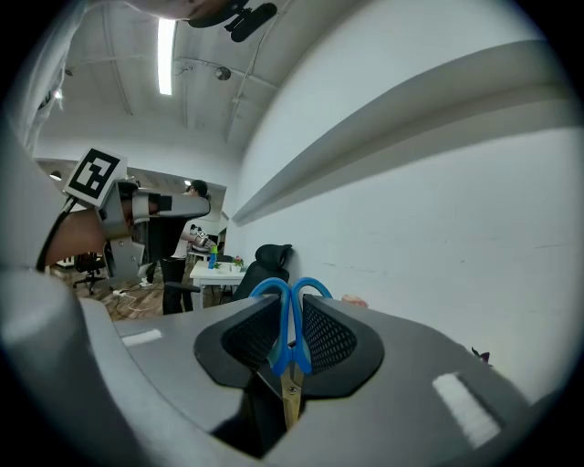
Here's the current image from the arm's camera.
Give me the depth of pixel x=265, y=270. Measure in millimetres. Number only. 779
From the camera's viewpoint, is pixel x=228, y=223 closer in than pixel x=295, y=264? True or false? False.
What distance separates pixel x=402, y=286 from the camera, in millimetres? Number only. 314
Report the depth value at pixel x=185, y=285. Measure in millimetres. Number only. 731
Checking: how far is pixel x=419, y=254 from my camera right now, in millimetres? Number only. 290
